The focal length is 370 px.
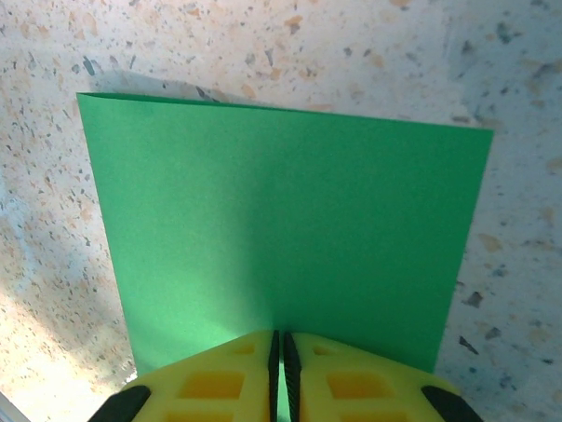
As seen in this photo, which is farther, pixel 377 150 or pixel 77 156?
pixel 77 156

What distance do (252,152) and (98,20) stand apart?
0.174 feet

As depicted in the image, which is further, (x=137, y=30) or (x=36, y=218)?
(x=36, y=218)

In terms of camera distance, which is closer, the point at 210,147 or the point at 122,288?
the point at 210,147

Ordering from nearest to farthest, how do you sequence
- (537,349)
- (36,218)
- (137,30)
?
(537,349), (137,30), (36,218)

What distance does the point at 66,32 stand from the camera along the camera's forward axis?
0.094 m

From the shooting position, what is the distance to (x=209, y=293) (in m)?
0.098

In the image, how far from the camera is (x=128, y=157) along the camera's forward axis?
0.310ft

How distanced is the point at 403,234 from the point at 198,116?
0.048m

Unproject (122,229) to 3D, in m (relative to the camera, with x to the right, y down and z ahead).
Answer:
(-0.047, 0.006, 0.108)

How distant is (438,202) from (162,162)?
0.063 meters

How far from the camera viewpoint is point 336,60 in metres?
0.062

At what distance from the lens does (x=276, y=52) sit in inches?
2.65

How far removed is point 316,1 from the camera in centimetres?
6.1

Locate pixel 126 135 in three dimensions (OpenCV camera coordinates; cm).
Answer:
(-3.9, -1.9, 9.2)

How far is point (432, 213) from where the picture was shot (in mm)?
62

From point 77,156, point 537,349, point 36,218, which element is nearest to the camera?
point 537,349

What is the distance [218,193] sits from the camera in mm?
83

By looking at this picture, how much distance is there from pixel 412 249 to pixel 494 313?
1.8 cm

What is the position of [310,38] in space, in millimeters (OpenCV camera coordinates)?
(5, -30, 63)

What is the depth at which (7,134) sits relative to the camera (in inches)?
5.08

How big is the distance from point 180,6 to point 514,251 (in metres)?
0.077

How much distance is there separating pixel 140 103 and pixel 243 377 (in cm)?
6.5
